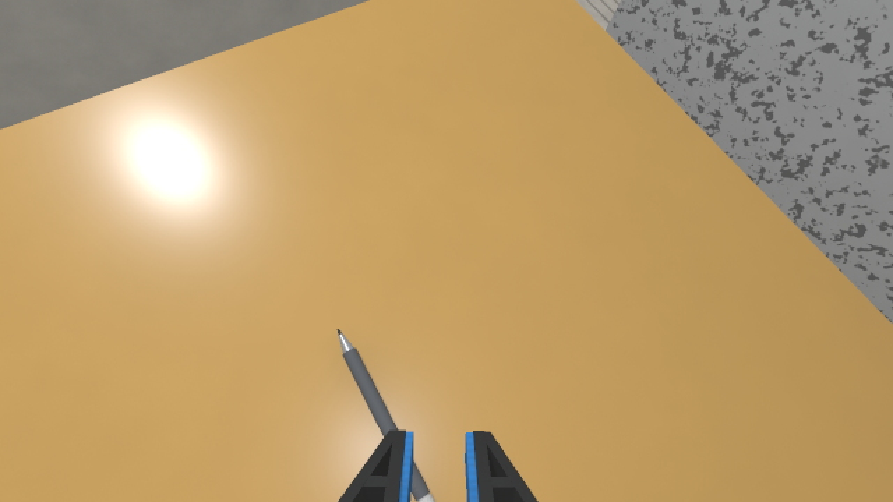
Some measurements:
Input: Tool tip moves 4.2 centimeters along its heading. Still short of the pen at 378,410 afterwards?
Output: Yes.
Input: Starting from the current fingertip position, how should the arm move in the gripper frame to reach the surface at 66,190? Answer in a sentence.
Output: The fingertips will meet the surface at 66,190 after a gripper-frame move of 20.5 centimeters left, 4.2 centimeters up and 14.8 centimeters forward.
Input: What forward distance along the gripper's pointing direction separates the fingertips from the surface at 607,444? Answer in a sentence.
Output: Only counting the approach direction, the surface at 607,444 is forward of the fingertip plane by 8.8 centimeters.
